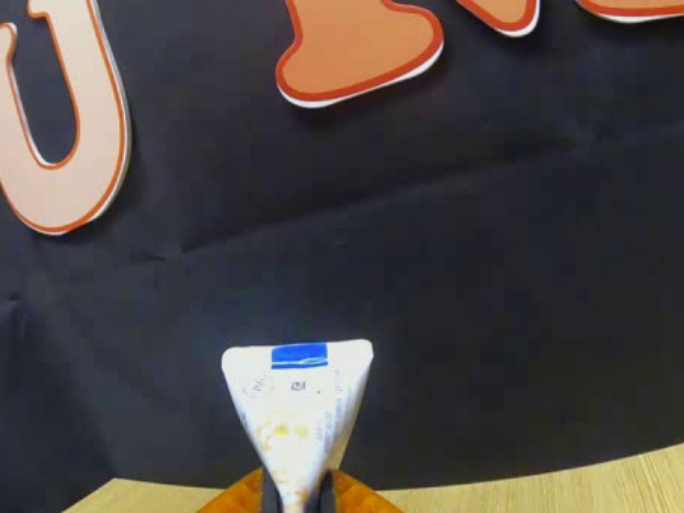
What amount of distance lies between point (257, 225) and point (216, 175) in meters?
0.060

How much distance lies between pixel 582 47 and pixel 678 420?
0.352m

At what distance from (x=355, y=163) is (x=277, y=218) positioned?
84mm

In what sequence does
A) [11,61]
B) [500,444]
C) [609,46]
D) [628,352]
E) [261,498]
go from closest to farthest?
[261,498]
[609,46]
[628,352]
[500,444]
[11,61]

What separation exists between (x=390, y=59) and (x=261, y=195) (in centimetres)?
16.0

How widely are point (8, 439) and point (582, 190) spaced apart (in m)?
0.851

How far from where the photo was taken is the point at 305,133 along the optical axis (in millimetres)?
357

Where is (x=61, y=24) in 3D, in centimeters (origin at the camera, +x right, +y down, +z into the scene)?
(-29.0, -28.6, 40.1)

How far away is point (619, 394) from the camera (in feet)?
1.132

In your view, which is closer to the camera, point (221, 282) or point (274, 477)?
point (274, 477)

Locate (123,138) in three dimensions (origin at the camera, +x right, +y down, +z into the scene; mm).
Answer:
(-205, -130, 416)

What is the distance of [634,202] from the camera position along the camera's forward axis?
0.296 m

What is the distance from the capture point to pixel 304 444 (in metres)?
0.131

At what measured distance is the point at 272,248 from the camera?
0.401 m

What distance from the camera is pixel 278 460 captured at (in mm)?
128

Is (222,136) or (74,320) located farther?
(74,320)

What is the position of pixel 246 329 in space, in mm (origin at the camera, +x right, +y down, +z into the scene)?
(-87, 77, 440)

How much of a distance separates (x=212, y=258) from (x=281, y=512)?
1.105ft

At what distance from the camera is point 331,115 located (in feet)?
1.131

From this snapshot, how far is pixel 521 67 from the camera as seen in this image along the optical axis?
0.950 ft

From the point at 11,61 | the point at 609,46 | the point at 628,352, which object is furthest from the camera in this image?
the point at 11,61

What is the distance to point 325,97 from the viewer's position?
0.340m

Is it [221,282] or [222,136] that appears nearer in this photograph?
[222,136]
